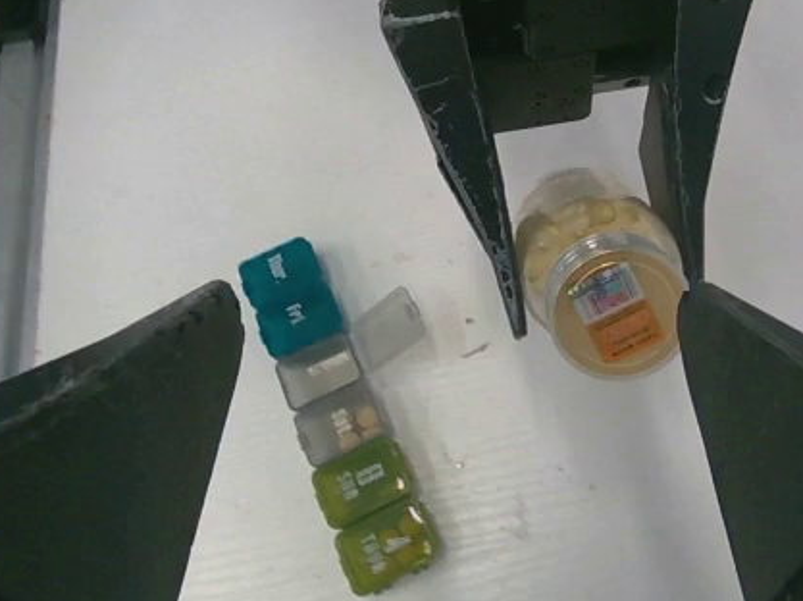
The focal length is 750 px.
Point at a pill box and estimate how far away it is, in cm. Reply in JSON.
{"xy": [370, 476], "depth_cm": 33.6}
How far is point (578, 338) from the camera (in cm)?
20.5
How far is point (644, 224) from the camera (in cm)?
22.6
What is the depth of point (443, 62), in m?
0.206
